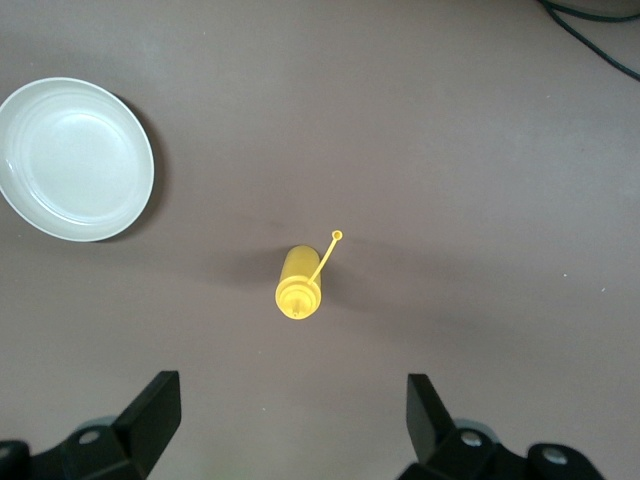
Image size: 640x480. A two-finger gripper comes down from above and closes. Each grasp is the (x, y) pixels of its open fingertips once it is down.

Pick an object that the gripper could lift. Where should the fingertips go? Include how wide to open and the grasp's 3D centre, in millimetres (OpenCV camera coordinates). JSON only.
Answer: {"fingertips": [[271, 279], [329, 301]], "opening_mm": 65, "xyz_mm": [-23, 51, 407]}

